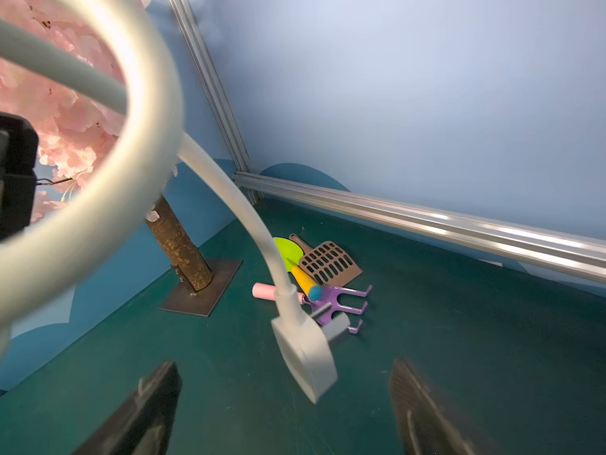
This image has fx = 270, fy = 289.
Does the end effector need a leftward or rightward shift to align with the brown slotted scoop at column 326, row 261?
Right

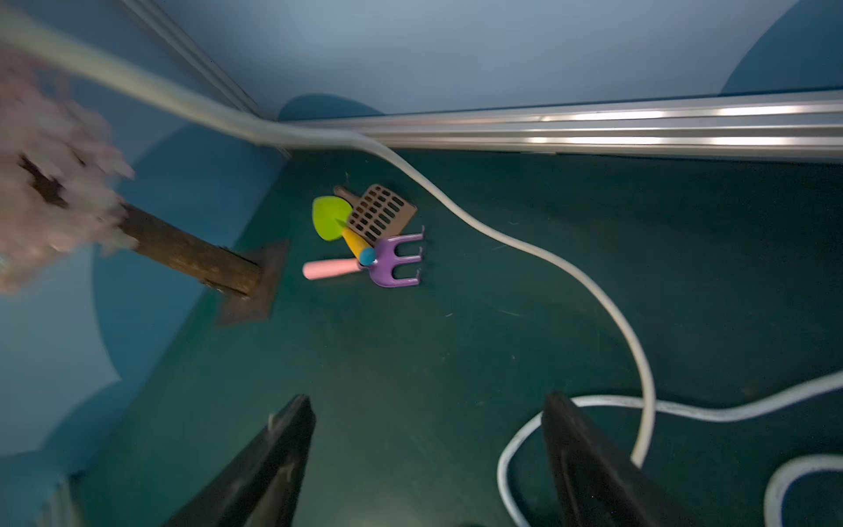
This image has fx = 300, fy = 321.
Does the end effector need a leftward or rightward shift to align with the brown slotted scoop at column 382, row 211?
Left

